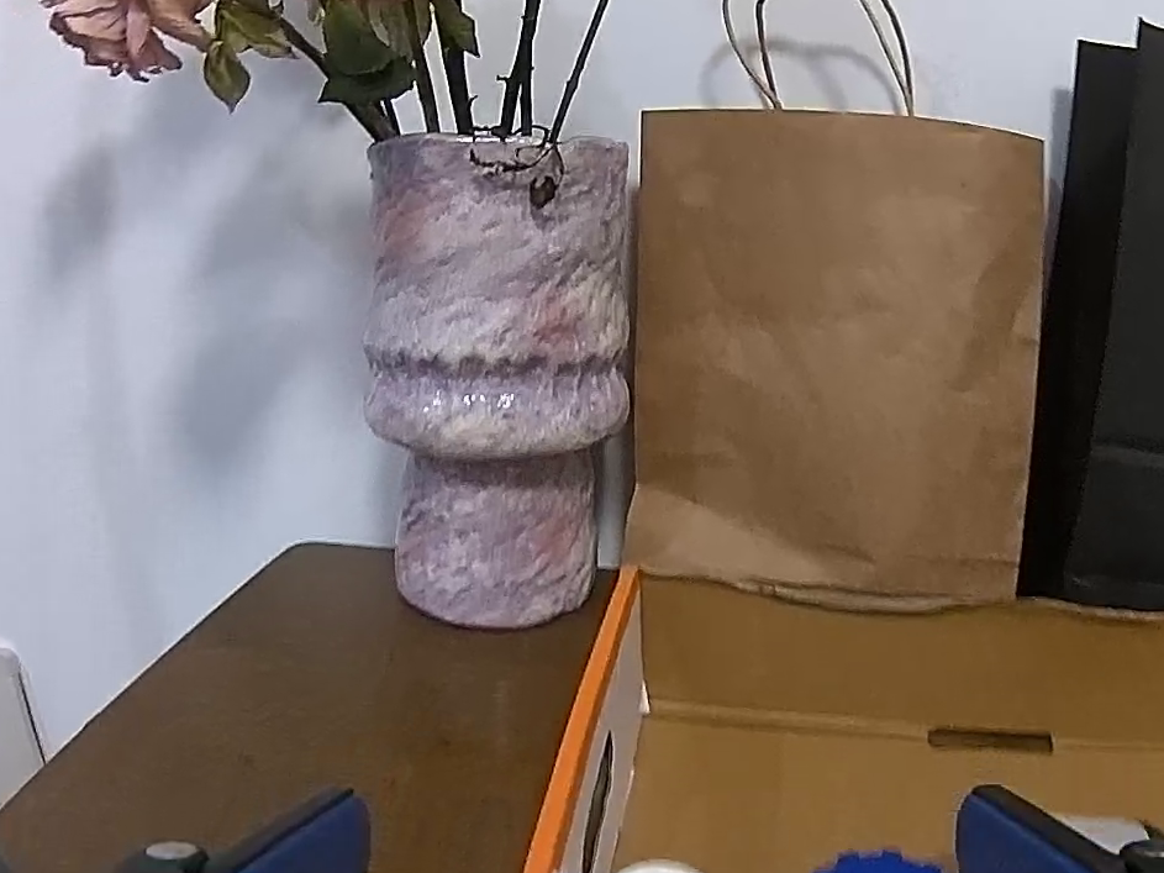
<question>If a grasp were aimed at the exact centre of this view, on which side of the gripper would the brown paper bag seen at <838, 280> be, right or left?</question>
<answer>right</answer>
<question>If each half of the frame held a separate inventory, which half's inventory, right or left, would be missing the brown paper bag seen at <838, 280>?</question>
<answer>left</answer>
